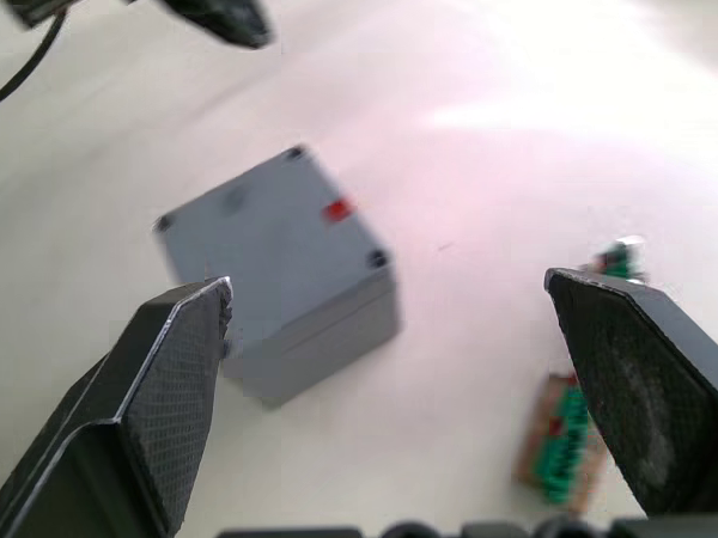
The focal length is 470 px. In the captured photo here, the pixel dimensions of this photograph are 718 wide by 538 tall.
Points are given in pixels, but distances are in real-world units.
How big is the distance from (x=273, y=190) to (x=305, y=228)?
0.025 m

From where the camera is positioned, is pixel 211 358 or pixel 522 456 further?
pixel 522 456

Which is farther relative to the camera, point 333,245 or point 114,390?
point 333,245

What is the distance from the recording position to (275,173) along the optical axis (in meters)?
0.188

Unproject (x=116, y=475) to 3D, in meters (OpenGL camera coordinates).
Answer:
(-0.032, -0.027, -0.061)

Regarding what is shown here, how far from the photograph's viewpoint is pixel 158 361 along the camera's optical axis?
6.7 centimetres

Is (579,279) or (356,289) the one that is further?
(356,289)

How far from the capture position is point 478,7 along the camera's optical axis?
323 mm

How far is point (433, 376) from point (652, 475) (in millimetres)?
124

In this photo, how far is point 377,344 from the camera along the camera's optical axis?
0.654 feet

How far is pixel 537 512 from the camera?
0.159 meters

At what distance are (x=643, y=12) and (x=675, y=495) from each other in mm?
333

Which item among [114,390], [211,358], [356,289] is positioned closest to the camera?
[114,390]

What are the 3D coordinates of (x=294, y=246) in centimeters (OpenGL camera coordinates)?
(-2.3, 0.8, -16.7)

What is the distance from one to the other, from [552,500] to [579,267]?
0.099 meters

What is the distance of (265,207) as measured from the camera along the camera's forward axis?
7.06 inches

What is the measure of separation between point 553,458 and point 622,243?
0.094m

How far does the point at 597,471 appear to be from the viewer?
156mm

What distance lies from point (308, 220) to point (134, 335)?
0.106 metres

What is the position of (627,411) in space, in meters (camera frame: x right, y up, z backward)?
(0.043, -0.023, -0.075)

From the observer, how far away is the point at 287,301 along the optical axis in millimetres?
155

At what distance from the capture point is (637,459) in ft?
0.239

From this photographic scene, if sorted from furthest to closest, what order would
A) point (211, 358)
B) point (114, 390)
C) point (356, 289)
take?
point (356, 289)
point (211, 358)
point (114, 390)
